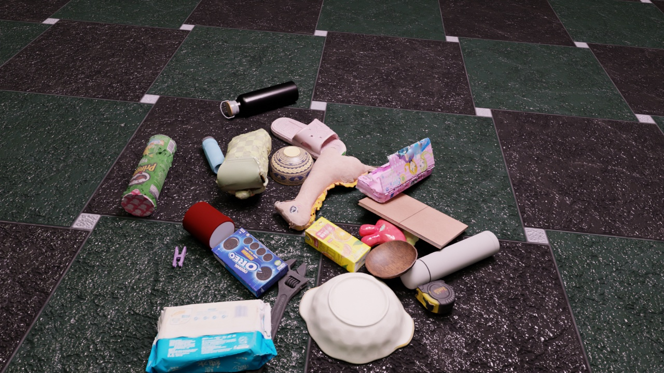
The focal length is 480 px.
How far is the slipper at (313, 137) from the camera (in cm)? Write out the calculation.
Edge pixels: (279, 118), (343, 153)
True span across the line of sight ~ 19.5 cm
Span in pixels = sqrt((343 - 279)**2 + (153 - 118)**2) = 73 px
Distance = focal length * true span / span in pixels = 480 * 19.5 / 73 = 128.2 cm
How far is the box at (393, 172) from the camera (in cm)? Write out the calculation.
Edge pixels: (356, 187), (430, 141)
True span across the line of sight ~ 20.7 cm
Span in pixels = sqrt((430 - 356)**2 + (187 - 141)**2) = 87 px
Distance = focal length * true span / span in pixels = 480 * 20.7 / 87 = 114.2 cm
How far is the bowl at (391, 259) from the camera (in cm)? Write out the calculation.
Edge pixels: (365, 259), (416, 259)
True span across the line of sight ~ 10.1 cm
Span in pixels = 416 - 365 = 51 px
Distance = focal length * true span / span in pixels = 480 * 10.1 / 51 = 95.1 cm
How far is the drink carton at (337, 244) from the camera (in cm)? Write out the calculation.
Edge pixels: (308, 227), (364, 264)
True span across the line of sight ~ 14.0 cm
Span in pixels = sqrt((364 - 308)**2 + (264 - 227)**2) = 67 px
Distance = focal length * true span / span in pixels = 480 * 14.0 / 67 = 100.3 cm
